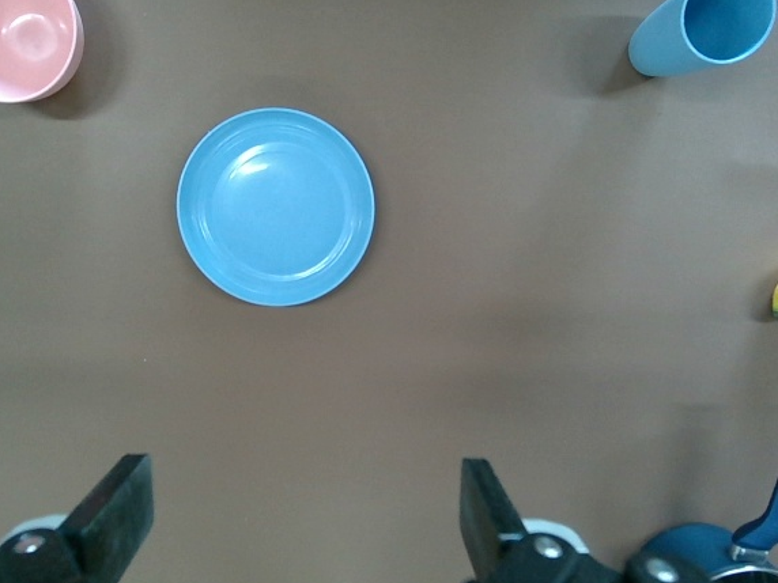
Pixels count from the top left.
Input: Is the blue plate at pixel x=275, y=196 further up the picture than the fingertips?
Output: yes
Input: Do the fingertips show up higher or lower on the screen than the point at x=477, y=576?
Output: higher
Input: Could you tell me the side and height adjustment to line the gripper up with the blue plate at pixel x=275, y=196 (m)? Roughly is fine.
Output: left: 0.06 metres, up: 0.10 metres
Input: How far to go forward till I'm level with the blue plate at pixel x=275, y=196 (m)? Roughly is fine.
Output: 0.40 metres
